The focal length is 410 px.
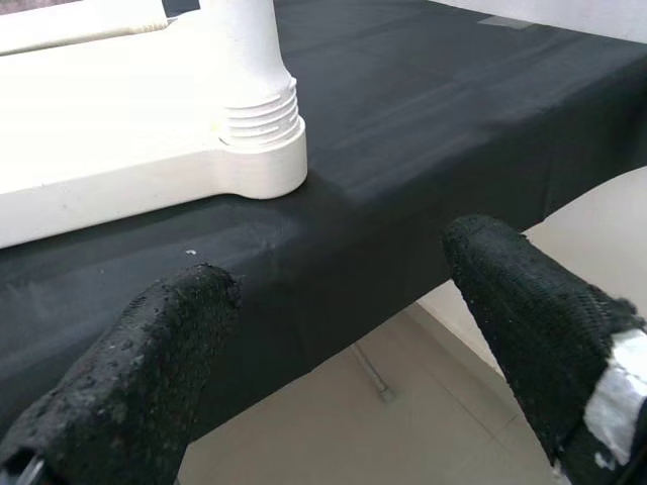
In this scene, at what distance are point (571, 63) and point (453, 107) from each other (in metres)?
0.142

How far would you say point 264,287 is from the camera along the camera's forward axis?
224 millimetres

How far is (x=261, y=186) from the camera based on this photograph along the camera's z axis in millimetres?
247

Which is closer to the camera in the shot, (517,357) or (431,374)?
(517,357)

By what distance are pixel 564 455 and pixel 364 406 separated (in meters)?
0.818

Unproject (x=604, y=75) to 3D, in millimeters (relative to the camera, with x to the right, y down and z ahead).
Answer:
(238, -143, 348)

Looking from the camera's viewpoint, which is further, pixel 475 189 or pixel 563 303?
pixel 475 189

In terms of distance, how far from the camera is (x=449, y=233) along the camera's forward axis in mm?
106

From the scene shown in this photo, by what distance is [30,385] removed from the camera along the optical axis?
0.596ft

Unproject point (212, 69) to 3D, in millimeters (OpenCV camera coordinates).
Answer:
(-59, -91, 215)

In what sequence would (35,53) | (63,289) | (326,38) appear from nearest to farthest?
(63,289) < (35,53) < (326,38)

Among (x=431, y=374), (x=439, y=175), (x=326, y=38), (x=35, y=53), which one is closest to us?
(x=439, y=175)

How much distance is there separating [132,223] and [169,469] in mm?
205

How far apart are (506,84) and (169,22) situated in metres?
0.364

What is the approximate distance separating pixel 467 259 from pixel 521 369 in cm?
2.5

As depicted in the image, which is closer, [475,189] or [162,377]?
[162,377]

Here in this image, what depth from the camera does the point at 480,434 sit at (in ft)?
2.601

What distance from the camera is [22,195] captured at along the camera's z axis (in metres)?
0.220

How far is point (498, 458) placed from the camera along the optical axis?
77.1 centimetres

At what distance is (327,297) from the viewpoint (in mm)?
246

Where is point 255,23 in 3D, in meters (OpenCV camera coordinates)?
(-0.035, -0.107, 0.201)

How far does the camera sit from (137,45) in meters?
0.400

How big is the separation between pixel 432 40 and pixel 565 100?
186mm
